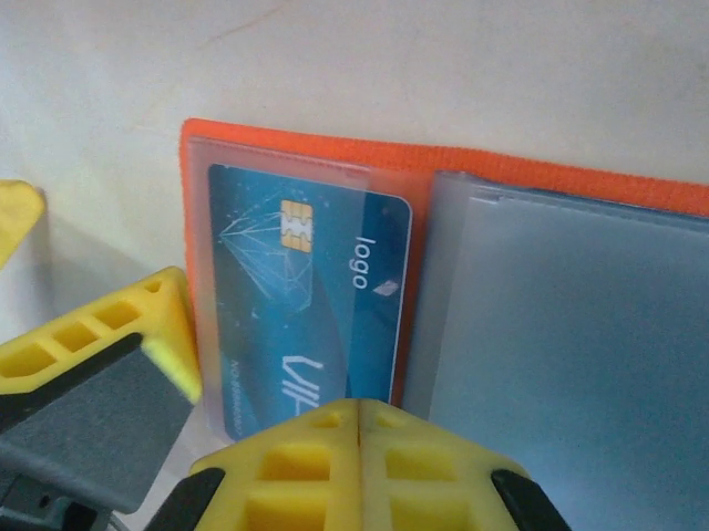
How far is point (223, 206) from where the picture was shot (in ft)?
0.34

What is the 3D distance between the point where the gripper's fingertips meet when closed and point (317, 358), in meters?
0.02

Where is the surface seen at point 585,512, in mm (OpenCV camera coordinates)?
(47, 50, 87)

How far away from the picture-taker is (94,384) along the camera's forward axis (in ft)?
0.33

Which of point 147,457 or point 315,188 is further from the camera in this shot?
point 147,457

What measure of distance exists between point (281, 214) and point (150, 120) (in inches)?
2.86

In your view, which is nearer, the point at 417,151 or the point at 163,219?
the point at 417,151

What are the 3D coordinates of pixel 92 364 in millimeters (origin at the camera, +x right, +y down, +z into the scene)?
(-61, 23, 101)

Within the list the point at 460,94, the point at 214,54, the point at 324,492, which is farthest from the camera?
the point at 214,54

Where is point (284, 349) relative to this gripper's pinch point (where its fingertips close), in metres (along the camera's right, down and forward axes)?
(-0.018, -0.013, 0.014)

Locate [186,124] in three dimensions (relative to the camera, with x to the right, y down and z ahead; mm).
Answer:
(-49, -41, 127)

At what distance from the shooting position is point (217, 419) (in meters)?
0.14

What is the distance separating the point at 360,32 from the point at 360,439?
8.1 cm

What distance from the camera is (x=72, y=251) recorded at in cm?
18.8

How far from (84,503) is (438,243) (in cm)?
11.4

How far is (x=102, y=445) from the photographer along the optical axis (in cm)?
10.6

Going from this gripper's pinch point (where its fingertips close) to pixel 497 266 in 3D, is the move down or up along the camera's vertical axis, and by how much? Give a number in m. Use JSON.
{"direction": "up", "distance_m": 0.034}

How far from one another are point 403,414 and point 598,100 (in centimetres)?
6.5

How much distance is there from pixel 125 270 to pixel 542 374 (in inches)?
5.99

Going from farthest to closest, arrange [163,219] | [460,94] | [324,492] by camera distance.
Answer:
[163,219], [460,94], [324,492]

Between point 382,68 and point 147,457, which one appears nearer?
point 382,68

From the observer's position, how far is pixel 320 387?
0.348ft

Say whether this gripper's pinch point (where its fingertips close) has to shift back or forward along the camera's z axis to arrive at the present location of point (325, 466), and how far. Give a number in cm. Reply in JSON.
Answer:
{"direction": "back", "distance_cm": 2.1}

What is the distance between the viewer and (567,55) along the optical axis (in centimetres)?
7.3

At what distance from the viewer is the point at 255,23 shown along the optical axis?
105 millimetres

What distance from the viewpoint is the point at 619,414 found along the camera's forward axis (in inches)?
3.07

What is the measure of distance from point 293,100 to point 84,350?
0.08 metres
